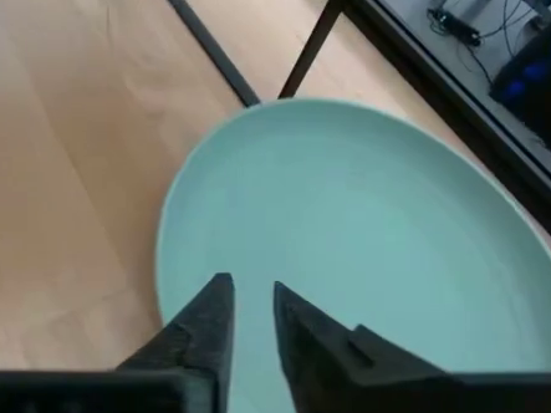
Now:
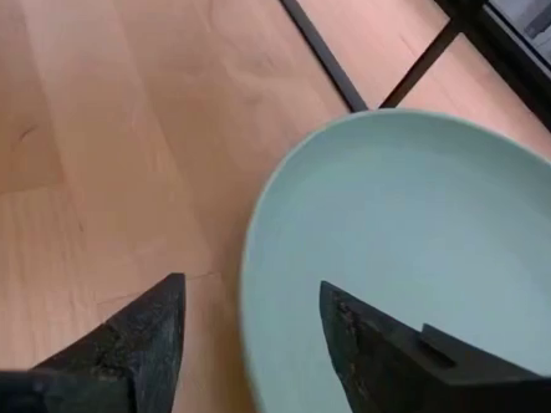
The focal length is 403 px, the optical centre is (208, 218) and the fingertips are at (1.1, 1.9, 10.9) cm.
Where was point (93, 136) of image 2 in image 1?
[0, 172]
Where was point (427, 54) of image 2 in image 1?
[313, 38]
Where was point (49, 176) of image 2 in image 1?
out of view
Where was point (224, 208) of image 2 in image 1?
[132, 220]
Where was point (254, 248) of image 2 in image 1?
[165, 255]
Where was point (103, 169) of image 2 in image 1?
[13, 205]
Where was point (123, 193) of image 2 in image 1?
[35, 225]
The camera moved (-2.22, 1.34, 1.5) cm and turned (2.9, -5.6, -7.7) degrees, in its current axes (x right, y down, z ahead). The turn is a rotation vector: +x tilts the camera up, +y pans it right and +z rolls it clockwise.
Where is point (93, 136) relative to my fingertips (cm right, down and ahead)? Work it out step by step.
Same point in image 1: (0, 172)
Lens distortion: small
Without the rotation = (0, 172) rotated by (-2.9, 5.6, 7.7) degrees = (55, 171)
Parallax in x = 55 − 93 = -38 px
Pixels from centre = 55 − 208 = -153 px
Depth = (focal length × move right − pixels from centre × move ahead) / parallax = (403 × (-2.22) − (-153) × 1.5) / (-38) = (-894.66 − (-229.5)) / (-38) = -665.16 / (-38) = 17.5 cm
Right of the camera = (x − centre x) × depth / focal length = (93 − 208) × 17.5 / 403 = -5.0 cm
Down from the camera = (y − centre y) × depth / focal length = (136 − 218) × 17.5 / 403 = -3.6 cm
Offset = (right, down, depth) − fingertips = (-5.0, -3.6, 17.5) − (1.1, 1.9, 10.9) = (-6.1, -5.5, 6.6) cm
Would closing now pinch that exact spot? no
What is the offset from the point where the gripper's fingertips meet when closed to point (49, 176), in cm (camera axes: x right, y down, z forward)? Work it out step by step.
Same point in image 1: out of view, so can't triangulate
Estimated depth ≈ 15.2 cm
Right of the camera = (x − centre x) × depth / focal length = (49 − 208) × 15.2 / 403 = -6.0 cm
Down from the camera = (y − centre y) × depth / focal length = (176 − 218) × 15.2 / 403 = -1.6 cm
Offset = (right, down, depth) − fingertips = (-6.0, -1.6, 15.2) − (1.1, 1.9, 10.9) = (-7.1, -3.5, 4.3) cm
Would closing now pinch that exact spot? no
